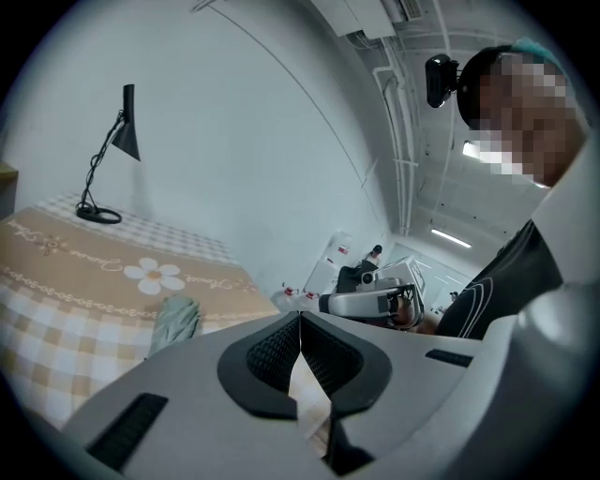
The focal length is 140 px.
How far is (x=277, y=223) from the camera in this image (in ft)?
3.827

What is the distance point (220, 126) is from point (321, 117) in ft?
2.887

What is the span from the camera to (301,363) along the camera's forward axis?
29.5cm

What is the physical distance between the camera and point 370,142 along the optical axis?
63.69 inches

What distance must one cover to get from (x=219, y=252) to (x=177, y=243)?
218 mm

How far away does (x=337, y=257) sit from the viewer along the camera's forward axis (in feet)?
5.621

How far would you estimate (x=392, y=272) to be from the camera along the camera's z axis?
7.62 inches

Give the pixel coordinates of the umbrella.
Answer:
[176, 322]

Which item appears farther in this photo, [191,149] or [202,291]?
[191,149]

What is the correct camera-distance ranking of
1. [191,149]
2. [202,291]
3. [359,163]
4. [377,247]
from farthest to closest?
[377,247], [359,163], [191,149], [202,291]

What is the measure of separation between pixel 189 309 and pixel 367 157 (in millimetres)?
2279

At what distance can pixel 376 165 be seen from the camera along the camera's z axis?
1918mm

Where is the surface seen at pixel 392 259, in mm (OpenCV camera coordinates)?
(2825, 585, 3847)

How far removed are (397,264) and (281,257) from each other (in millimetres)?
1195

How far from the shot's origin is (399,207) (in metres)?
2.625

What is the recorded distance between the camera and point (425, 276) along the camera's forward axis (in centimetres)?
316.2

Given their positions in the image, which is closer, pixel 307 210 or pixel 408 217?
pixel 307 210

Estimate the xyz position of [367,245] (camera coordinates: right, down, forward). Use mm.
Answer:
(1407, 105, 2743)
